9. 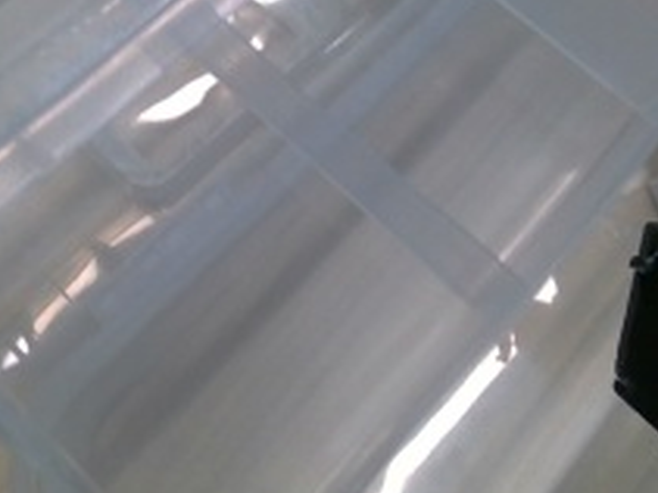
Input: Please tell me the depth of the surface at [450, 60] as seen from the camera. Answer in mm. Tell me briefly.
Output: Somewhere near 335mm.
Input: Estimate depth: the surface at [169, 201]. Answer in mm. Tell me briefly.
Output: It's roughly 285mm from the lens.
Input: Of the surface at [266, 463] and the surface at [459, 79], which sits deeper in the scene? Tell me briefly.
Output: The surface at [459, 79] is deeper.
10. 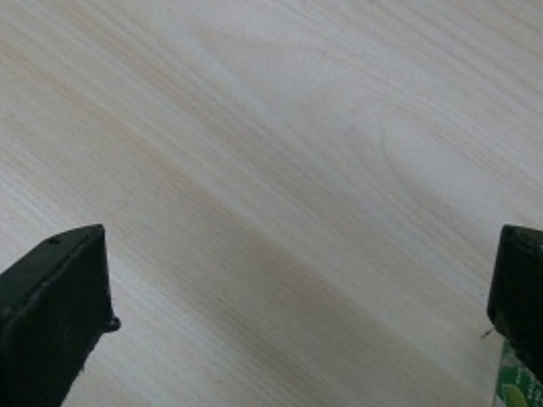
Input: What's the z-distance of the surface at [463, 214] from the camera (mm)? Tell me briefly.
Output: It's about 187mm away.
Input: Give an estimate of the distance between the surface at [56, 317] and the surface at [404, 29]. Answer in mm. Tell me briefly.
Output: Looks like 183mm.
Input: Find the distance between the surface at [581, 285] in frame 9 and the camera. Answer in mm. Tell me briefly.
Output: The surface at [581, 285] in frame 9 sits about 317mm away.
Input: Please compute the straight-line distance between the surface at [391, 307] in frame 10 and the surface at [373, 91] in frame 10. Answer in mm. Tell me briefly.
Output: Best guess: 91mm.
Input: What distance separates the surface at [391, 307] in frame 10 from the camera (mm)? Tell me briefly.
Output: Depth: 180mm.
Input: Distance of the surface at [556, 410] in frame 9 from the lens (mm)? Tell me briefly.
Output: It's roughly 299mm from the lens.
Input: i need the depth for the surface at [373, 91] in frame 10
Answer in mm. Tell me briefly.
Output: Its depth is about 194mm.
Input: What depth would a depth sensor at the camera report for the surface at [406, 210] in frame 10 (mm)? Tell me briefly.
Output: The depth is 186mm.
